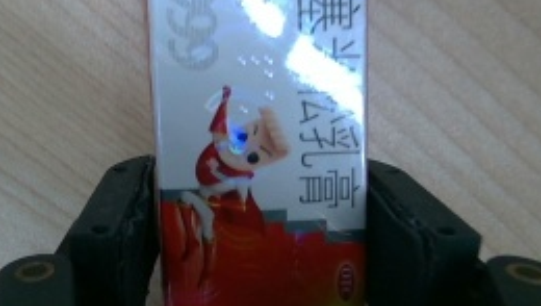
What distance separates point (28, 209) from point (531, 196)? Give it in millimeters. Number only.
125

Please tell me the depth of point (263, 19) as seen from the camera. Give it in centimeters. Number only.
7.9

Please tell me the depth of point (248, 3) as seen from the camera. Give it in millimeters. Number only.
79

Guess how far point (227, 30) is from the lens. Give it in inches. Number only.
3.1

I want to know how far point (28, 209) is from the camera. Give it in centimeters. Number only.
10.4

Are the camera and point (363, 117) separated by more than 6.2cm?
Yes.

